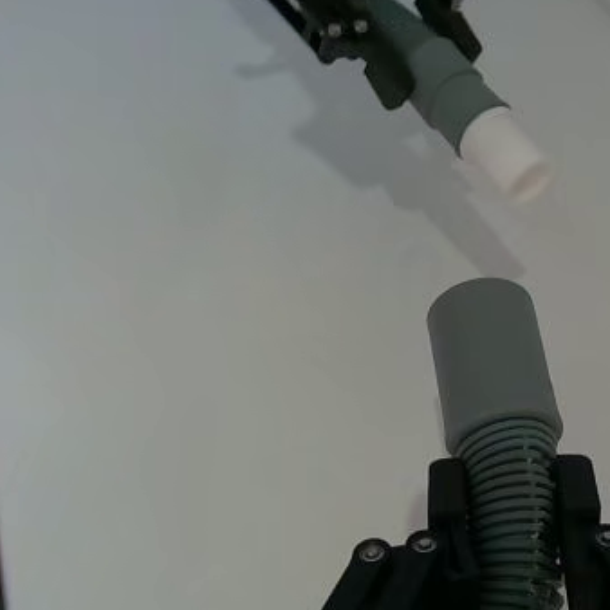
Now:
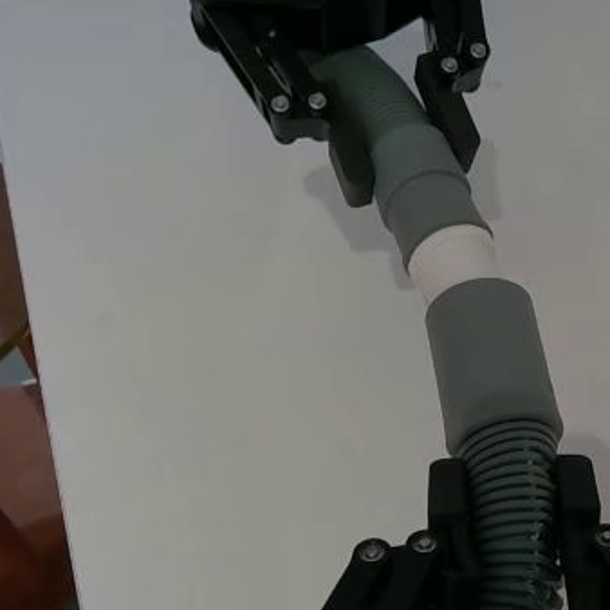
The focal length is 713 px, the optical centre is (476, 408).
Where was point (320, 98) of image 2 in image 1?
moved
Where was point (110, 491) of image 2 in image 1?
[38, 441]
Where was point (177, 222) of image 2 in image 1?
[125, 198]
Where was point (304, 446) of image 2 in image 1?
[237, 410]
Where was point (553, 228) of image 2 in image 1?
[488, 232]
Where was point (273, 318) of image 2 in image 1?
[215, 292]
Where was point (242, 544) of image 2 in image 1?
[170, 496]
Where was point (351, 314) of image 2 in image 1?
[291, 294]
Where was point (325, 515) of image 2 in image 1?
[254, 473]
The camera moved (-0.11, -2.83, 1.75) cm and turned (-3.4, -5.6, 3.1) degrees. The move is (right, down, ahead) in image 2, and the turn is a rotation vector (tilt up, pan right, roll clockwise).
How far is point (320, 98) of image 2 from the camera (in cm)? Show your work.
In image 1: it moved, so can't triangulate
Depth ≈ 22.9 cm
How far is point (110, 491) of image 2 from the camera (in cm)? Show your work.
In image 1: (38, 441)
Lens distortion: small
With the camera's turn undone = (38, 441) rotated by (3.4, 5.6, -3.1) degrees = (131, 419)
Parallax in y = 419 - 491 = -72 px
Pixels from centre = 419 - 408 = 11 px
Depth = (focal length · move down - pixels from centre · move ahead) / parallax = (713 · (-2.83) - 11 · 1.75) / (-72) = (-2017.79 - 19.25) / (-72) = -2037.04 / (-72) = 28.3 cm
